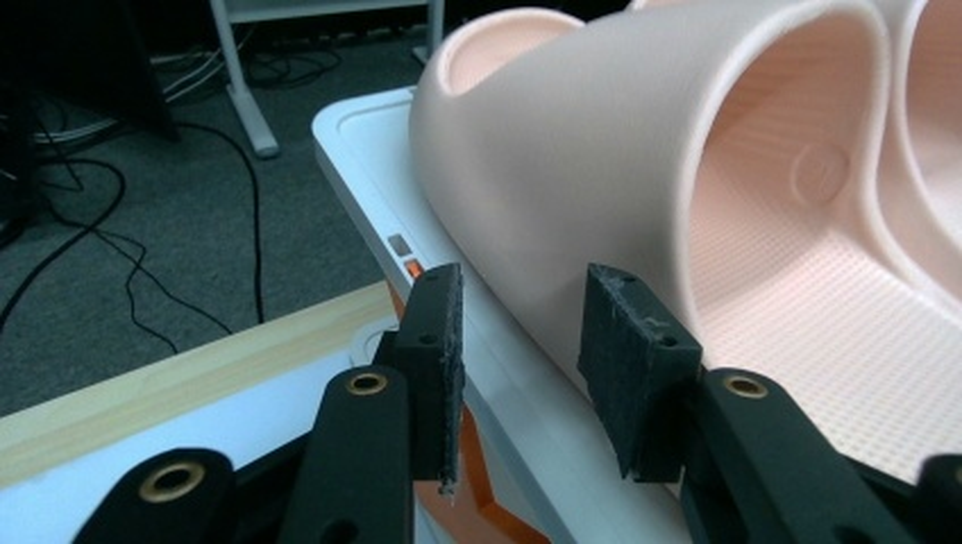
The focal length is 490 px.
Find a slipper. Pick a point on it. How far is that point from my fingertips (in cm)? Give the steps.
Where the fingertips would meet: pixel (522, 305), depth ≈ 11.4 cm
Slipper: pixel (656, 148), depth ≈ 10.1 cm
Forward = object depth − fingertip depth = 10.1 − 11.4 = -1.3 cm
Right of the fingertips ≈ 2.6 cm
Down from the fingertips ≈ -3.3 cm
Straight-line distance = √(forward² + right² + down²) = √((-1.3)² + 2.6² + (-3.3)²) = 4.4 cm
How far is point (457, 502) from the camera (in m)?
0.183
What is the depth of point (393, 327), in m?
0.328
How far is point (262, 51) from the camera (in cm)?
194.0
